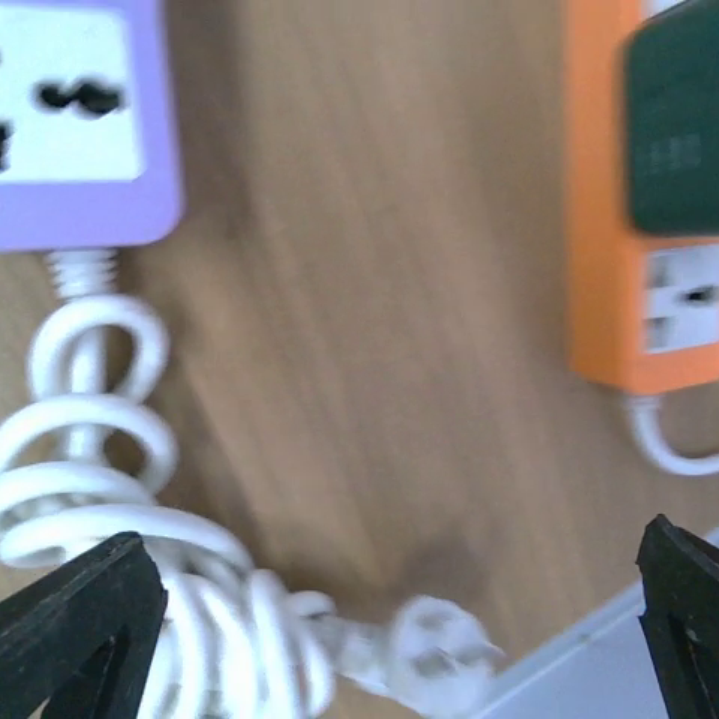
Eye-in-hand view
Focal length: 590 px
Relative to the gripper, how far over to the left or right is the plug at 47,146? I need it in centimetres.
7.5 centimetres to the left.
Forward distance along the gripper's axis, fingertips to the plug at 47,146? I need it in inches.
2.3 inches.
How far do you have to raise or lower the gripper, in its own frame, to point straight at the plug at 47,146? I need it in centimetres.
5.8 centimetres up.
